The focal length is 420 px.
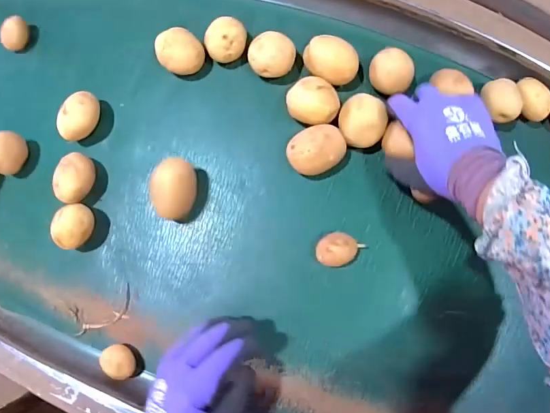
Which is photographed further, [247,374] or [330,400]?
[330,400]

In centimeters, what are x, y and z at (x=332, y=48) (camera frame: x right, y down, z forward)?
(6.2, -16.9, 42.2)

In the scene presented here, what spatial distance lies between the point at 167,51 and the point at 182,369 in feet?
1.074

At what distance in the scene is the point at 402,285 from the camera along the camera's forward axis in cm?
42.5

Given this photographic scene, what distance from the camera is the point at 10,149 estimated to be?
16.63 inches

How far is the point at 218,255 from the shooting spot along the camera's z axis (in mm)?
445

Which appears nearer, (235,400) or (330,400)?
(235,400)

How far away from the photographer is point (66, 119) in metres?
0.423

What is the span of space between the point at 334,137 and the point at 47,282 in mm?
373

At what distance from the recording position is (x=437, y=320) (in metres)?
0.419

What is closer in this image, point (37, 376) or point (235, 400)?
point (235, 400)

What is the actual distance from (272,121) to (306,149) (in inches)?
2.54

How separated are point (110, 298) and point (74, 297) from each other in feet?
0.162

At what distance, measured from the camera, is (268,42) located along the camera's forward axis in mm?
421

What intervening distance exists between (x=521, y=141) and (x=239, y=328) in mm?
385

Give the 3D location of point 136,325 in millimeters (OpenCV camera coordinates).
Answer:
(-156, 131, 437)

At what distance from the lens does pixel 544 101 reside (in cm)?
39.7

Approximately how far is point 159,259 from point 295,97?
22.7cm

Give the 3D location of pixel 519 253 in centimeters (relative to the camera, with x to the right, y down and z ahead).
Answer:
(18.0, 2.8, 26.9)

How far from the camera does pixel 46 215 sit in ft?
1.514

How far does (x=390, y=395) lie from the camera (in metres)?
0.408
